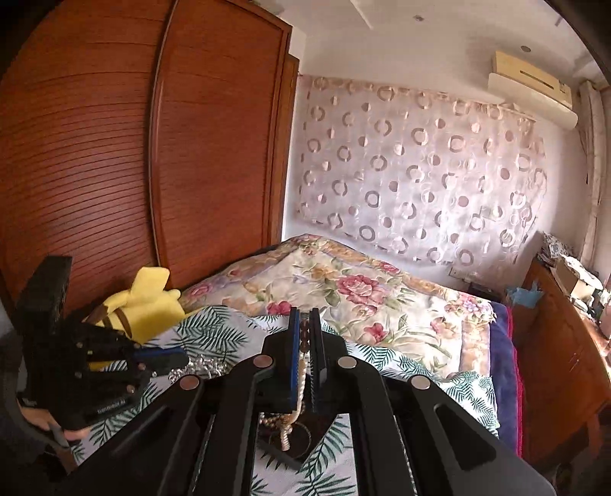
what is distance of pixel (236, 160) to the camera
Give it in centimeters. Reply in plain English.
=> It's roughly 105.0 cm from the lens.
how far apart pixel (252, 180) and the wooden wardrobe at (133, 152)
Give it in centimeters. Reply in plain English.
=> Somewhere around 67.2 cm.
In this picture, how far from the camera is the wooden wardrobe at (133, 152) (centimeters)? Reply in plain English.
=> The camera is 62.3 cm from the wooden wardrobe at (133, 152).
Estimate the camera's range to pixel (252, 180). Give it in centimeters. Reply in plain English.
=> Its depth is about 120.3 cm.
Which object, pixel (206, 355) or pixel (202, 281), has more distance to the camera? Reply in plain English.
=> Pixel (202, 281) is more distant.
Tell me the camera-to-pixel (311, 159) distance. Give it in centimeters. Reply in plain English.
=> Maybe 211.8 cm.
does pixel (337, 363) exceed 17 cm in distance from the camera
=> Nope
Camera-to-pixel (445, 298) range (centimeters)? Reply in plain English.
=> It's 110.8 cm away.
